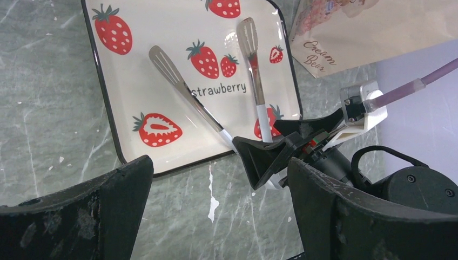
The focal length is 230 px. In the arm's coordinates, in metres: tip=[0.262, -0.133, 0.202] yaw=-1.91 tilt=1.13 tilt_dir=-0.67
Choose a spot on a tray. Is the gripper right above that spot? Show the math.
Tray: at (159, 128)
Spot straight below the gripper: (140, 161)
Offset right in the image ≈ 0.023 m
Offset up in the image ≈ 0.044 m
Image right, in the arm's axes = (cos(yaw), sin(yaw)) = (cos(-1.91), sin(-1.91)) = (-0.333, -0.943)
Image up, in the arm's axes = (-sin(yaw), cos(yaw)) = (0.943, -0.333)
Move = offset right * image right + offset up * image up = 0.023 * (-0.333, -0.943) + 0.044 * (0.943, -0.333) = (0.034, -0.036) m
Target = tip + move = (0.262, -0.133) + (0.034, -0.036) = (0.296, -0.169) m
Length of the move = sqrt(0.034^2 + (-0.036)^2) = 0.050 m
Lined up (within 0.02 m)? 0.050 >= 0.02, so no
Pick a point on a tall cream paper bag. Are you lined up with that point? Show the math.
Tall cream paper bag: at (349, 33)
Spot straight below the gripper: (140, 161)
Offset right in the image ≈ 0.304 m
Offset up in the image ≈ 0.222 m
Image right, in the arm's axes = (cos(yaw), sin(yaw)) = (cos(-1.91), sin(-1.91)) = (-0.333, -0.943)
Image up, in the arm's axes = (-sin(yaw), cos(yaw)) = (0.943, -0.333)
Move = offset right * image right + offset up * image up = 0.304 * (-0.333, -0.943) + 0.222 * (0.943, -0.333) = (0.108, -0.361) m
Target = tip + move = (0.262, -0.133) + (0.108, -0.361) = (0.370, -0.494) m
Length of the move = sqrt(0.108^2 + (-0.361)^2) = 0.377 m
Lined up (within 0.02 m)? 0.377 >= 0.02, so no
